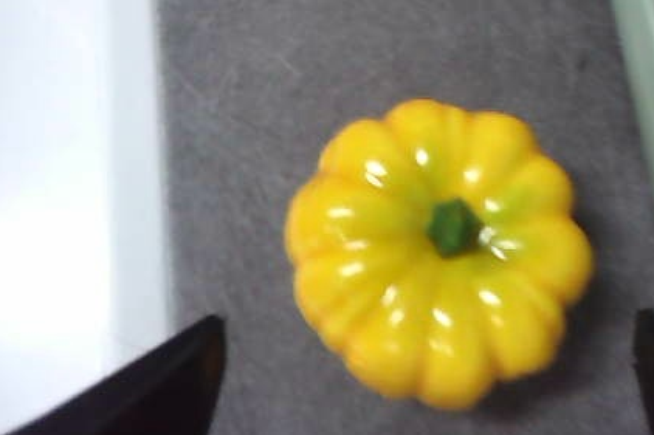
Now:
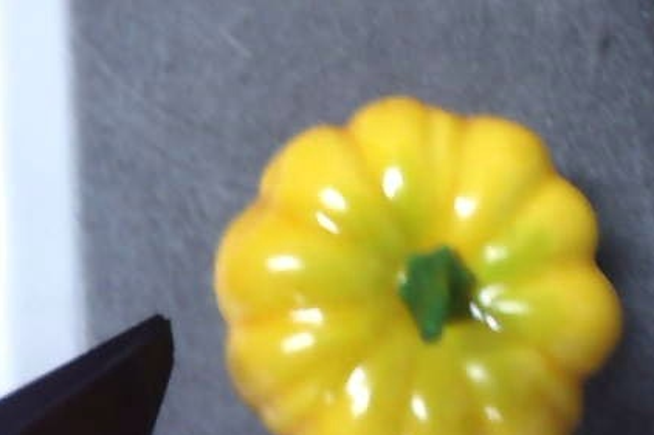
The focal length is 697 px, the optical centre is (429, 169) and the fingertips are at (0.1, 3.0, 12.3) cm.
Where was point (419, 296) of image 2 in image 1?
[441, 233]
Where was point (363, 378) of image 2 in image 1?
[400, 293]
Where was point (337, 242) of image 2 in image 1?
[380, 196]
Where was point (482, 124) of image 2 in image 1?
[485, 116]
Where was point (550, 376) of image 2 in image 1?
[539, 294]
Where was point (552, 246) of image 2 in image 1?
[537, 201]
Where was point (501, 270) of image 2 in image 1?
[500, 216]
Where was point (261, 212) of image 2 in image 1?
[321, 179]
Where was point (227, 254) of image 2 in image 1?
[295, 210]
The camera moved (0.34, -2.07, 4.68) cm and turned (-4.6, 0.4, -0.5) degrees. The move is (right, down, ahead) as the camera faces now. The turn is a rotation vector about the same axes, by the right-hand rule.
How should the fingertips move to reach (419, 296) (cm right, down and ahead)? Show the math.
Match in image 1: (441, 233)
Lens distortion: small
With the camera's turn undone = (441, 233) rotated by (4.6, -0.4, 0.5) degrees = (436, 177)
Shift in y = 177 - 296 = -119 px
Pixels from centre = 177 - 169 = 8 px
Depth = (focal length * move down - pixels from centre * move ahead) / shift = (697 * (-2.07) - 8 * 4.68) / (-119) = (-1442.79 - 37.44) / (-119) = -1480.23 / (-119) = 12.4 cm
Right of the camera = (x - centre x) * depth / focal length = (419 - 429) * 12.4 / 697 = -0.2 cm
Down from the camera = (y - centre y) * depth / focal length = (296 - 169) * 12.4 / 697 = 2.3 cm
From the fingertips = (right, down, depth) - fingertips = (-0.2, 2.3, 12.4) - (0.1, 3.0, 12.3) = (-0.3, -0.7, 0.1) cm
Would the fingertips close on that exact spot? yes
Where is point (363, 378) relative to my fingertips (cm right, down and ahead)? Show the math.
Match in image 1: (400, 293)
Lens distortion: small
With the camera's turn undone = (400, 293) rotated by (4.6, -0.4, 0.5) degrees = (395, 236)
Shift in y = 236 - 378 = -142 px
Pixels from centre = 236 - 169 = 67 px
Depth = (focal length * move down - pixels from centre * move ahead) / shift = (697 * (-2.07) - 67 * 4.68) / (-142) = (-1442.79 - 313.56) / (-142) = -1756.35 / (-142) = 12.4 cm
Right of the camera = (x - centre x) * depth / focal length = (363 - 429) * 12.4 / 697 = -1.2 cm
Down from the camera = (y - centre y) * depth / focal length = (378 - 169) * 12.4 / 697 = 3.7 cm
From the fingertips = (right, down, depth) - fingertips = (-1.2, 3.7, 12.4) - (0.1, 3.0, 12.3) = (-1.3, 0.7, 0.1) cm
Would the fingertips close on that exact spot? yes
